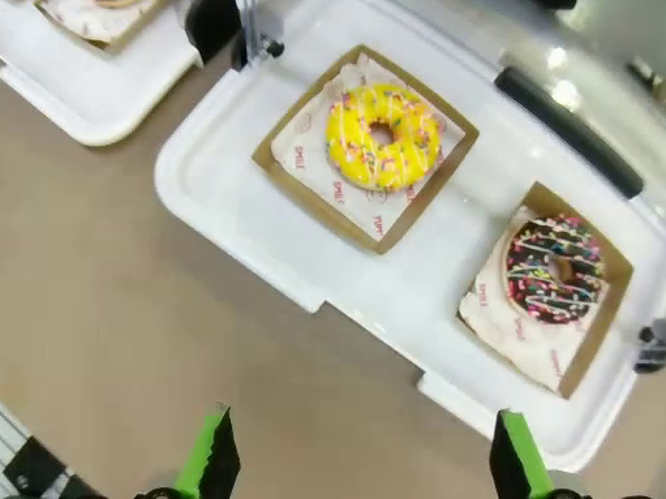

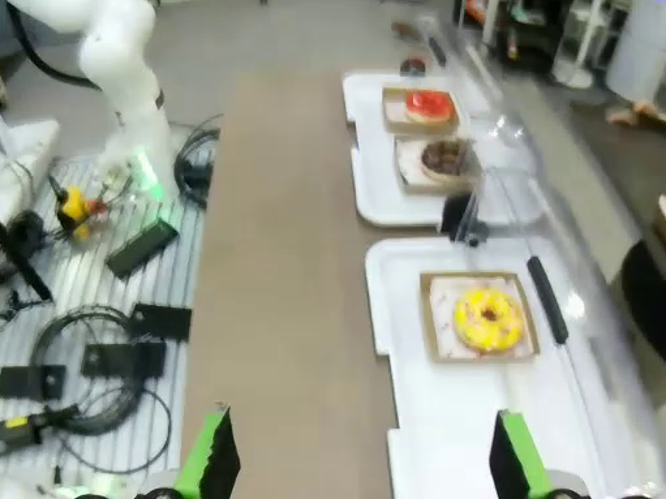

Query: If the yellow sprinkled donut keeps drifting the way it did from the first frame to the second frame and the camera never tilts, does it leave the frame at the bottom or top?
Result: bottom
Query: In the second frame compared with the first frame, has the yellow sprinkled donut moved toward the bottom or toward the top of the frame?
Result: toward the bottom
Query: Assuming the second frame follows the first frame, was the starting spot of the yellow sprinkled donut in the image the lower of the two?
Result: no
